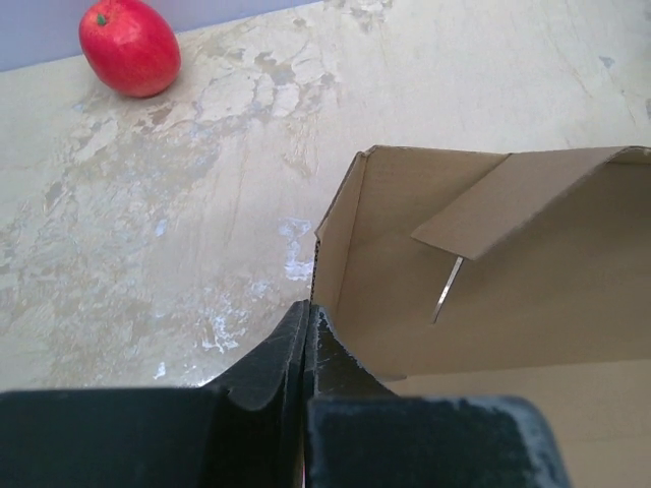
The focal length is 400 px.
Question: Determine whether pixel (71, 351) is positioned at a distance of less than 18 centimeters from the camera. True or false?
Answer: false

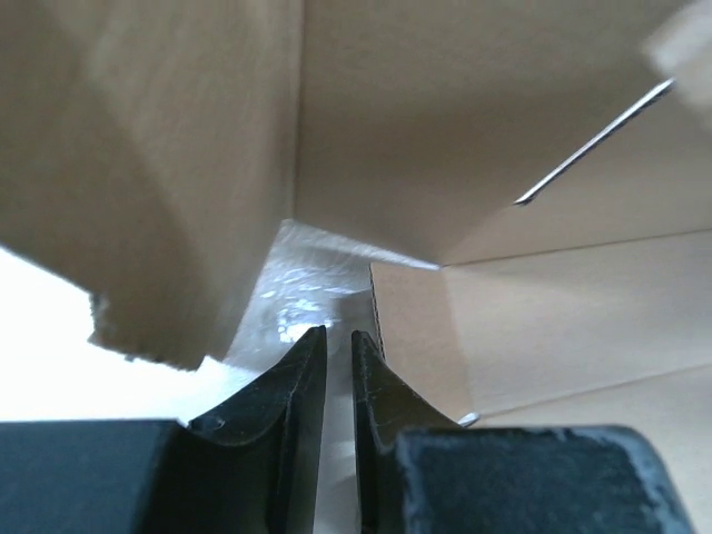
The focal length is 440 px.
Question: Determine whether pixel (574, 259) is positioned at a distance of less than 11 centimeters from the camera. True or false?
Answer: false

